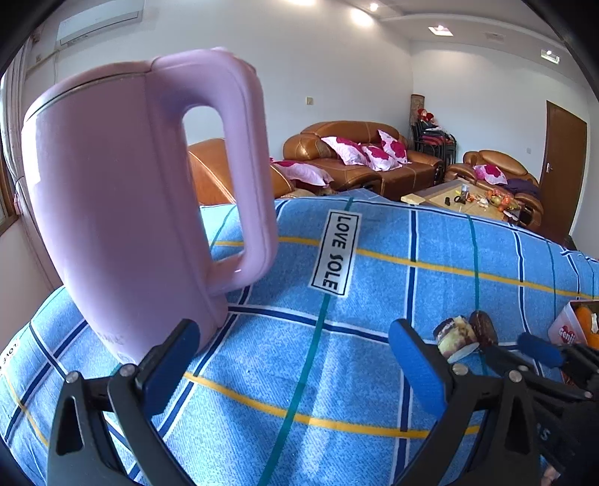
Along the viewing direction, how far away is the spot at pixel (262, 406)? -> 13.0cm
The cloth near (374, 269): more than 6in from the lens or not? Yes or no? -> Yes
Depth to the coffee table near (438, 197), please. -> 130.3cm
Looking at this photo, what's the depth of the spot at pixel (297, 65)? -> 180.2cm
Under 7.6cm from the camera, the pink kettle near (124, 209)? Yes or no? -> No
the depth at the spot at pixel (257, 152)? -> 11.2cm
